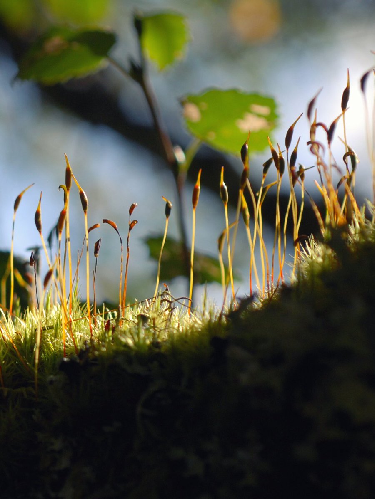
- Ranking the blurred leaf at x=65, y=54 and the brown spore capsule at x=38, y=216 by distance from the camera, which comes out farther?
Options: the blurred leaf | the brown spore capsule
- the blurred leaf
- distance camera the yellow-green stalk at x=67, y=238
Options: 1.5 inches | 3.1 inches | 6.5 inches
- 3.1 inches
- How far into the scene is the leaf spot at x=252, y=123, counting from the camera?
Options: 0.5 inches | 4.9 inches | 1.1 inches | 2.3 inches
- 4.9 inches
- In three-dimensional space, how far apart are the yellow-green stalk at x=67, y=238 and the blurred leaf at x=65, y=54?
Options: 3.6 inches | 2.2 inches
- 2.2 inches
